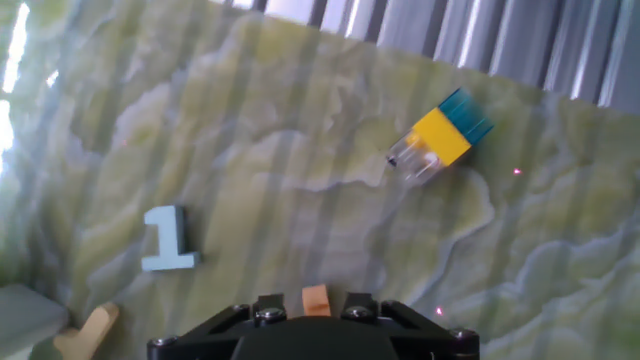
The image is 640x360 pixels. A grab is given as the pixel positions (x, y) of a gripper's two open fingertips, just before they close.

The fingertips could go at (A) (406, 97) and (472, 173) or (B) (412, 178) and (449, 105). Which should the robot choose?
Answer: A

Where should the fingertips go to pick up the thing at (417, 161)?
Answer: [[404, 110], [457, 173]]

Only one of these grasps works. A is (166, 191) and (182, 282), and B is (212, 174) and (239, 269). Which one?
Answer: A

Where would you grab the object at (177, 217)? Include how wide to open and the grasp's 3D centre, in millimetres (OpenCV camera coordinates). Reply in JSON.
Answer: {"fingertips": [[159, 190], [187, 285]], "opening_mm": 66, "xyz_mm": [-99, 41, 301]}

